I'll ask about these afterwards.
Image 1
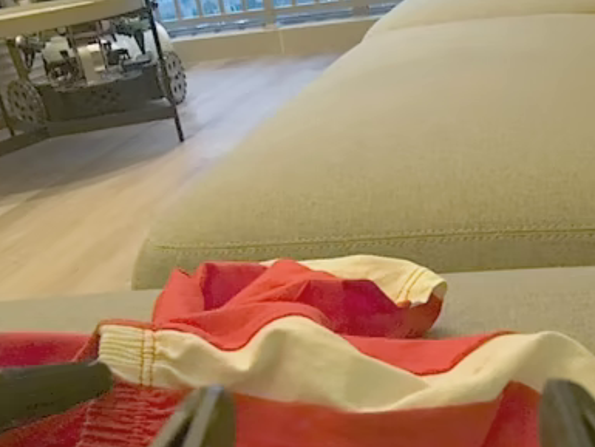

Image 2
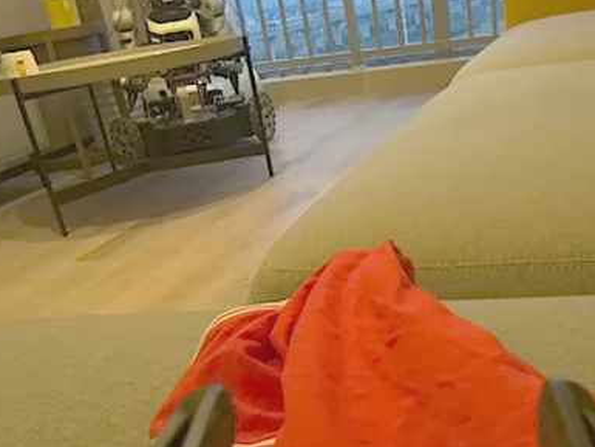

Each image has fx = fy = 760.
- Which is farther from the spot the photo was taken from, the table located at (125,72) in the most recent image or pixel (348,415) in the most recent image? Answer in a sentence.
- The table located at (125,72) in the most recent image is more distant.
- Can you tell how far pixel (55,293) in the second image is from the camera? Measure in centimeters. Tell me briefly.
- About 190.3 centimetres from the camera.
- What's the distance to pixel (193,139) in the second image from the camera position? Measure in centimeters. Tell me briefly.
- Close to 317.3 centimetres.
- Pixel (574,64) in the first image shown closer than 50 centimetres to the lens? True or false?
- False
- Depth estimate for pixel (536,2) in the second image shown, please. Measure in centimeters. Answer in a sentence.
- That's 284.0 centimetres.
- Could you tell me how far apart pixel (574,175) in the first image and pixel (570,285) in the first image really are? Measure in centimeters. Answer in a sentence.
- It comes to 28.1 centimetres.
